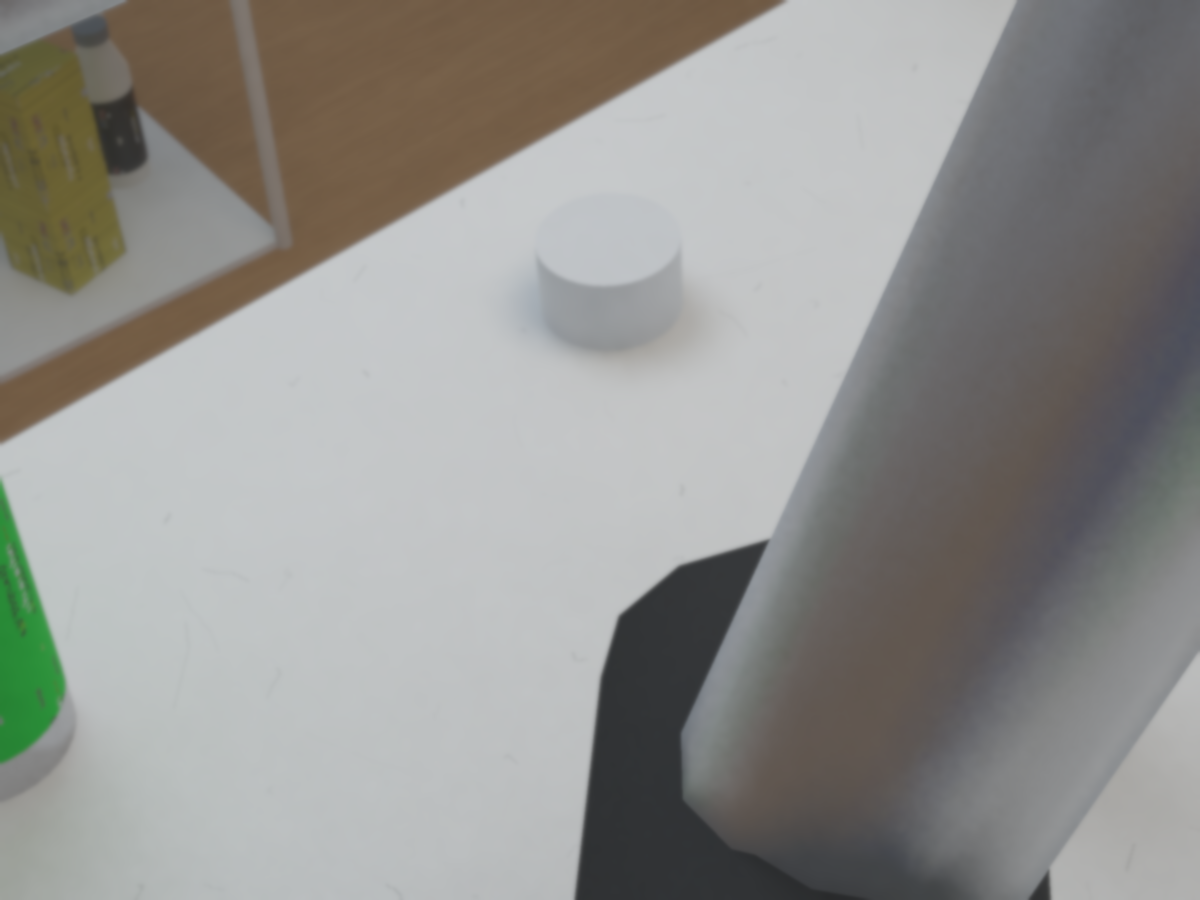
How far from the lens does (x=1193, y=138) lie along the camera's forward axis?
0.302 meters

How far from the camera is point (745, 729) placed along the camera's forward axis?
0.419 m

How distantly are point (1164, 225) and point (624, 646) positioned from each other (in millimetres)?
209

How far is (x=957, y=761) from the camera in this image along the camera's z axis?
388 mm

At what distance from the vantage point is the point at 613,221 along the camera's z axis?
0.771 meters

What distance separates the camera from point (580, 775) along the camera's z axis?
643 millimetres

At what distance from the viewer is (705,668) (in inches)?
18.34

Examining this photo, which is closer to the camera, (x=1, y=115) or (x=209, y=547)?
(x=209, y=547)

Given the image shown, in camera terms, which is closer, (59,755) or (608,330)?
(59,755)

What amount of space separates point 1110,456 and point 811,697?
8.2cm

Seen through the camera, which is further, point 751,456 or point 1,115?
point 1,115

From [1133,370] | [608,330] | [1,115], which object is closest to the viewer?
[1133,370]

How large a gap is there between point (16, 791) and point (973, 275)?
39.5 centimetres

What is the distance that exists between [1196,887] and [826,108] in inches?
14.00

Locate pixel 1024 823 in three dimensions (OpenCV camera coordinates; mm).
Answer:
(74, 65, 403)

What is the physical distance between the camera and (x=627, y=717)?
47.6cm

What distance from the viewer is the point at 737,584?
47.8 cm

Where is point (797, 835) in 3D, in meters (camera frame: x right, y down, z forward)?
(0.035, 0.069, 0.416)

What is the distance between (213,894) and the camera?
0.620m

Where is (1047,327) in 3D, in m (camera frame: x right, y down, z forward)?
(0.064, -0.017, 0.330)

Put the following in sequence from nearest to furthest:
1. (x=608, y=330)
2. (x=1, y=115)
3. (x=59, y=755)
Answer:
(x=59, y=755), (x=608, y=330), (x=1, y=115)

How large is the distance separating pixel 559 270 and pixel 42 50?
1188mm

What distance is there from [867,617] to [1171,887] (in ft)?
0.869
